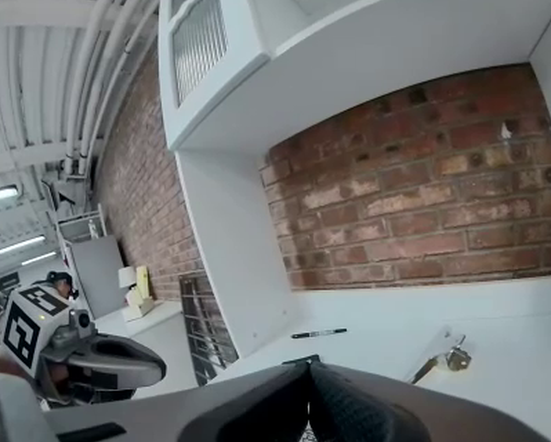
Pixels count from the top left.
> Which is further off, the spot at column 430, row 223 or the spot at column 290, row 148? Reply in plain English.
The farther one is the spot at column 290, row 148.
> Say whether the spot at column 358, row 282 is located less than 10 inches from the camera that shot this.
nope
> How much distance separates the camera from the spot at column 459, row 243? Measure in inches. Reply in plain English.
14.6 inches or so.
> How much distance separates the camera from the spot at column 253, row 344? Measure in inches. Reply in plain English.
The spot at column 253, row 344 sits about 18.5 inches away.
